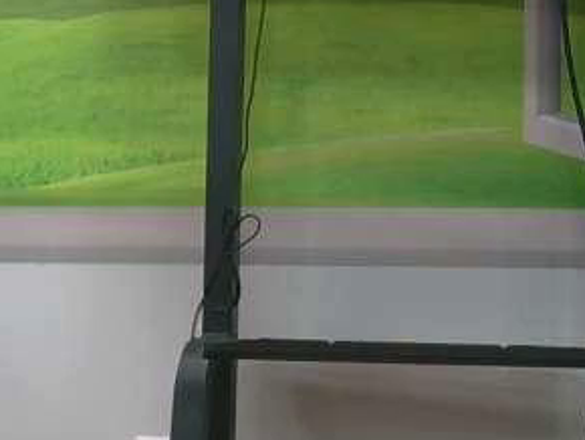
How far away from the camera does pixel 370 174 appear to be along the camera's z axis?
3.797ft

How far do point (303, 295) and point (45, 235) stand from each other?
0.400 m

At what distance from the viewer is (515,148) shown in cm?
113.9

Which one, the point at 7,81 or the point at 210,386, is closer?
the point at 210,386

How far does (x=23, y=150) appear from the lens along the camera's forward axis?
1.220m

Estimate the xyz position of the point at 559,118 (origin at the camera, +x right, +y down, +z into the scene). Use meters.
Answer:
(0.381, -0.143, 1.138)

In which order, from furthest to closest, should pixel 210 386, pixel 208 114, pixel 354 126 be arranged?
pixel 354 126, pixel 208 114, pixel 210 386

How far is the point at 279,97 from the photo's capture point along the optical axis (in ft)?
3.889

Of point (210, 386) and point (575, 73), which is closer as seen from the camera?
point (210, 386)

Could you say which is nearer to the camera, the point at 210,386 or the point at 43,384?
the point at 210,386

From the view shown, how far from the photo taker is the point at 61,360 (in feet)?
3.854

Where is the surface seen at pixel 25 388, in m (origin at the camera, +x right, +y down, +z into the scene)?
(-0.402, 0.254, 1.176)

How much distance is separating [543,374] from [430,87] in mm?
441

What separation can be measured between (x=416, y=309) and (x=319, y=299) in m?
0.140

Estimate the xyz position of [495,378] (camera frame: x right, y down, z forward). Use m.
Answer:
(0.289, 0.226, 1.102)

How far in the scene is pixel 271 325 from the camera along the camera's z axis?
1145mm

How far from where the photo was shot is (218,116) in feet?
3.494

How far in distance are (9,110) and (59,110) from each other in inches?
3.13

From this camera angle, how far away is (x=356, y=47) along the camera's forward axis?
3.880ft

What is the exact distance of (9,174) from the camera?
1.218 m

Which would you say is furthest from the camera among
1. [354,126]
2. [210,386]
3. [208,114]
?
[354,126]

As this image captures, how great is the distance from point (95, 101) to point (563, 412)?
0.822 metres

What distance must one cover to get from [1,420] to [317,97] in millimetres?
676
